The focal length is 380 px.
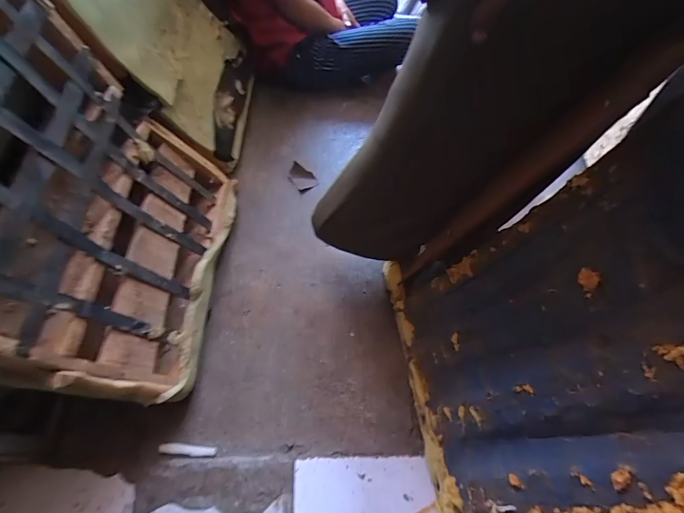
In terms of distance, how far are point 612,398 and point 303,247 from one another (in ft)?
2.281

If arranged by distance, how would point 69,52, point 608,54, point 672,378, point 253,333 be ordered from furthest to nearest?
point 253,333, point 69,52, point 608,54, point 672,378

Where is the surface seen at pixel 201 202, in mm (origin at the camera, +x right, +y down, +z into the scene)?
(-350, -134, 953)

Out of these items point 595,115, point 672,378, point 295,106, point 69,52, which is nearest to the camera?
point 672,378

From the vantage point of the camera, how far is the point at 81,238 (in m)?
0.639

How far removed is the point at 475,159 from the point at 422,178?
89 mm

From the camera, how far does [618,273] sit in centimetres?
45.0

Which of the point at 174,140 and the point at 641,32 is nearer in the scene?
the point at 641,32

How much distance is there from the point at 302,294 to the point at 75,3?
27.36 inches

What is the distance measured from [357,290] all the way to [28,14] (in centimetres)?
76.1

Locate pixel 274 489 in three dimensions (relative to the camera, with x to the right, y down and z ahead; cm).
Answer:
(-12.8, 44.1, 72.2)

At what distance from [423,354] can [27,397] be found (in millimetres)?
716

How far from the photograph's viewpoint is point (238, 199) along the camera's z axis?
102.3 centimetres

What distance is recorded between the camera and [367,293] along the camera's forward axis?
0.900m

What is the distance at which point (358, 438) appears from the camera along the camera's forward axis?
2.548 ft

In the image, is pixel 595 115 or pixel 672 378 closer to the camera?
pixel 672 378

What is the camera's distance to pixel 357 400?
2.649ft

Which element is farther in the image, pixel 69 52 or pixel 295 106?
pixel 295 106

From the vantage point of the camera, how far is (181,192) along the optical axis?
896 mm

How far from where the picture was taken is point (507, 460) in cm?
56.4

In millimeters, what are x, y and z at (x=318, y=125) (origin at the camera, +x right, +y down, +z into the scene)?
(-71, -395, 1149)

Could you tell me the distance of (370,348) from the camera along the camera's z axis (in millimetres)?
847

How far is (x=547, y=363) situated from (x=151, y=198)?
30.98 inches
